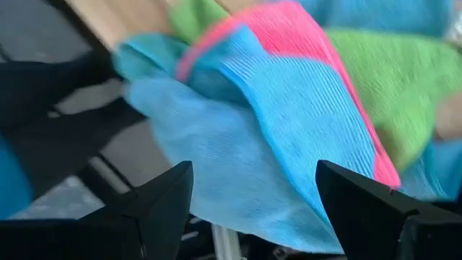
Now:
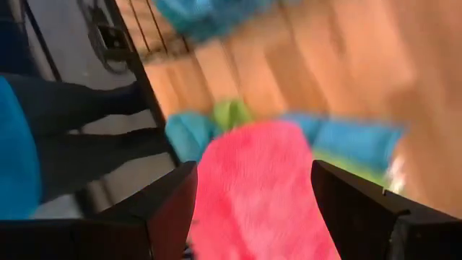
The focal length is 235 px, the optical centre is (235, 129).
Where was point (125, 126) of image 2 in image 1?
[103, 97]
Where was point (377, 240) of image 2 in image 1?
on the gripper
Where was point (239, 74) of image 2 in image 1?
out of view
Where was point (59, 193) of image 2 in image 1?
[52, 183]
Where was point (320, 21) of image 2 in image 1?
out of view
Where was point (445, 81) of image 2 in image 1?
out of view
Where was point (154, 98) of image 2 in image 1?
[94, 34]
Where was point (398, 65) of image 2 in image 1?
out of view
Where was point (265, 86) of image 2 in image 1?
out of view
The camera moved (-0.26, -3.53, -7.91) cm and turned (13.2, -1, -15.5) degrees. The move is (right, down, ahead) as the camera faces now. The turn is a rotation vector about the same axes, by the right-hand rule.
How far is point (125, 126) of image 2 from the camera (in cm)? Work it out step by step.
Match in image 1: (103, 97)
Lens distortion: small
With the camera's turn undone = (103, 97) rotated by (-13.2, 1, 15.5) degrees = (117, 118)
Shift in x = 117 - 125 = -8 px, too small to triangulate
Depth ≈ 119.2 cm
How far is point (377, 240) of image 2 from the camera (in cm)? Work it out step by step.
Match in image 1: it moves with the camera, so can't triangulate
Depth ≈ 6.5 cm
